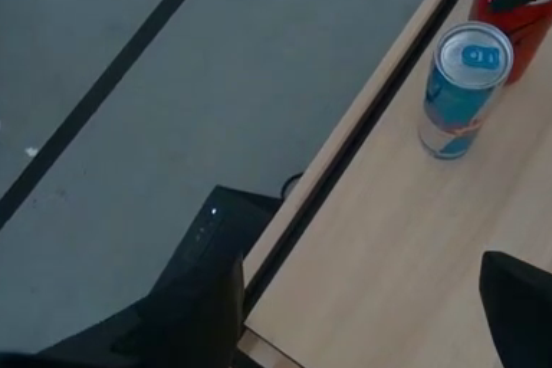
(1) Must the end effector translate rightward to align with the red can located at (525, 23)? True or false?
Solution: True.
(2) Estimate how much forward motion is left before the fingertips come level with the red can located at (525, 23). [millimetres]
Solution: Around 275 mm.
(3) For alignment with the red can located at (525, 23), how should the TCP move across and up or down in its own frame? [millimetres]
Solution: 134 mm to the right and 58 mm up.
